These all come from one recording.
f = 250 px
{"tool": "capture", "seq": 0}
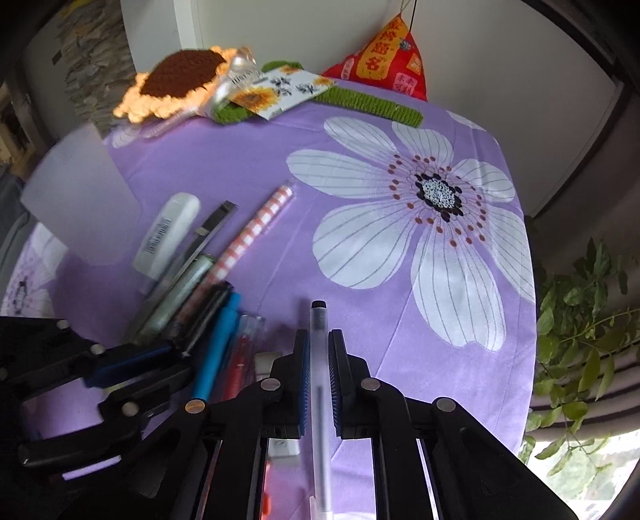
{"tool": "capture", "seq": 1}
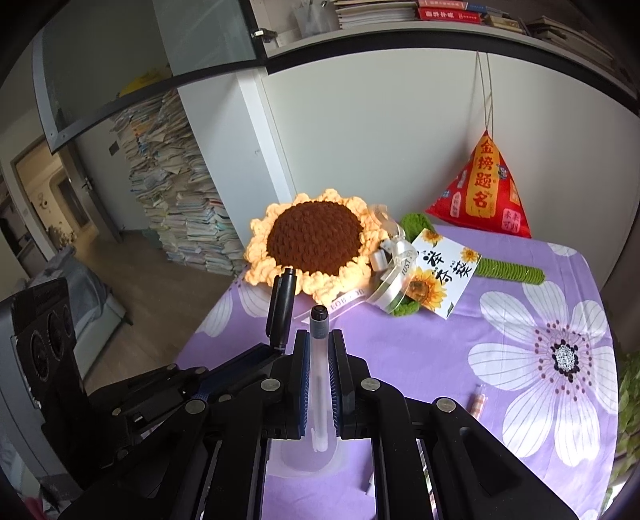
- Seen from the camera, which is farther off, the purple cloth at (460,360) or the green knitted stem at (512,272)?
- Of the two, the purple cloth at (460,360) and the green knitted stem at (512,272), the farther is the green knitted stem.
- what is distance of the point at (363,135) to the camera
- The point at (363,135) has a depth from the camera of 49.1 cm.
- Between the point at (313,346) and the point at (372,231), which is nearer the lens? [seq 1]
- Weighing the point at (372,231) against the point at (313,346) for camera distance, the nearer is the point at (313,346).
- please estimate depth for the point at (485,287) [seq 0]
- The camera depth at the point at (485,287) is 15.1 cm.
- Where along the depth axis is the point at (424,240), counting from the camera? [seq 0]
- The depth of the point at (424,240) is 16.6 cm.
